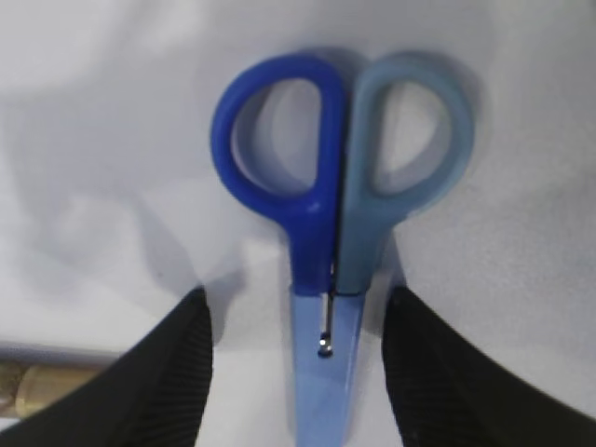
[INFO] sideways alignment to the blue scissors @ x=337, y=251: right 1.0 cm
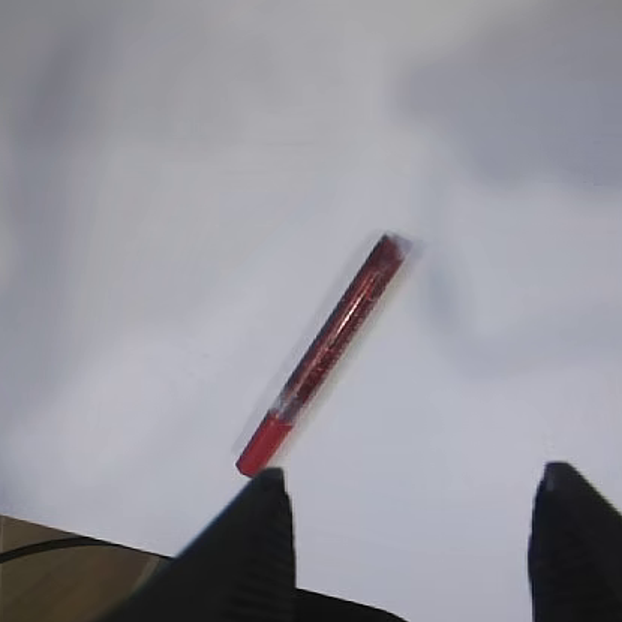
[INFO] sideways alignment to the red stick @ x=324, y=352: left 3.3 cm
